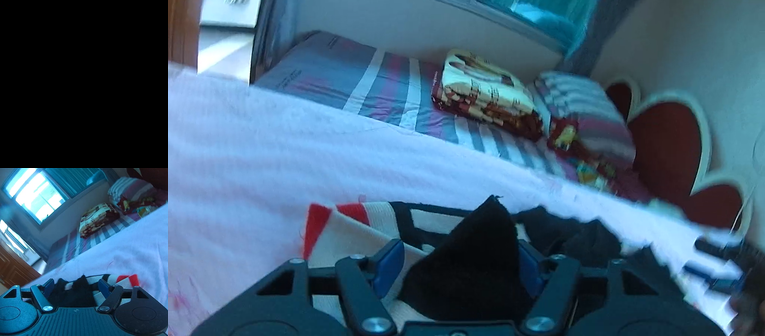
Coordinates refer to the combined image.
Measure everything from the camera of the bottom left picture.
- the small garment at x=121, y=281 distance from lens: 15.6 cm
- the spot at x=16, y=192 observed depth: 127.1 cm
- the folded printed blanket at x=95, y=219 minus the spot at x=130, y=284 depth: 84.4 cm
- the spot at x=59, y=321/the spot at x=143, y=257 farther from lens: the spot at x=143, y=257
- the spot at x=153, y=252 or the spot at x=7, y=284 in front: the spot at x=153, y=252
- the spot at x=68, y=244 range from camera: 135.5 cm
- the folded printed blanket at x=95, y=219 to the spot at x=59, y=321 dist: 102.9 cm
